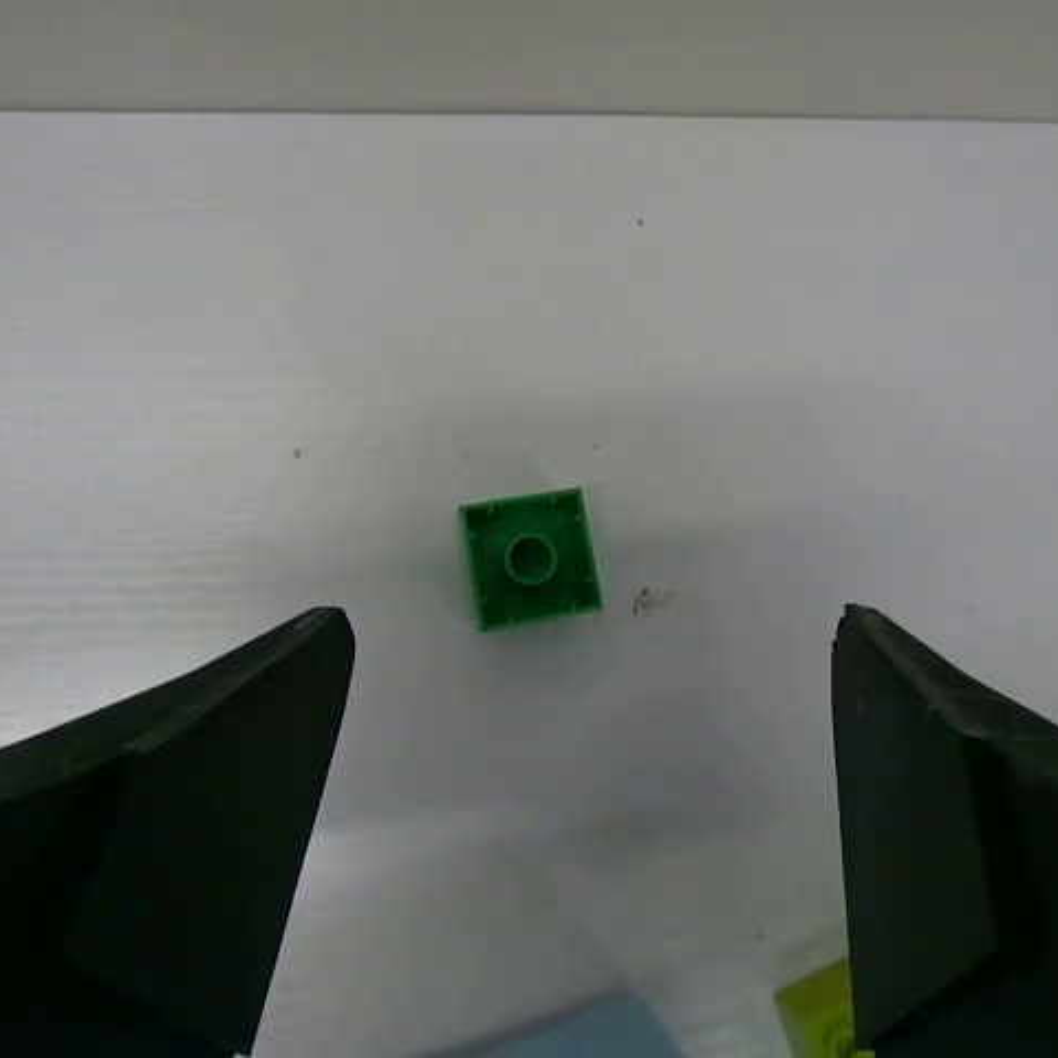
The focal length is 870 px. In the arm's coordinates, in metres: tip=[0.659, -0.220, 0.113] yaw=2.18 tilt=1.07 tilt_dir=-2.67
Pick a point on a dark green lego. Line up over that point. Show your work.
Dark green lego: pixel (532, 563)
Going straight down, the gripper lands at: (489, 651)
Gap right in the picture ≈ 0.008 m
Gap up in the picture ≈ 0.022 m
Picture right, in the arm's axes = (cos(yaw), sin(yaw)) = (cos(2.18), sin(2.18)) = (-0.572, 0.820)
Picture up, in the arm's axes = (-sin(yaw), cos(yaw)) = (-0.820, -0.572)
Move = gap right × picture right + gap up × picture up = 0.008 × (-0.572, 0.820) + 0.022 × (-0.820, -0.572) = (-0.023, -0.006) m
Target = tip + move = (0.659, -0.220) + (-0.023, -0.006) = (0.636, -0.226) m
Distance to move = √((-0.023)² + (-0.006)²) = 0.024 m
Lined up to begin with (within 0.02 m)? 0.024 ≥ 0.02, so no
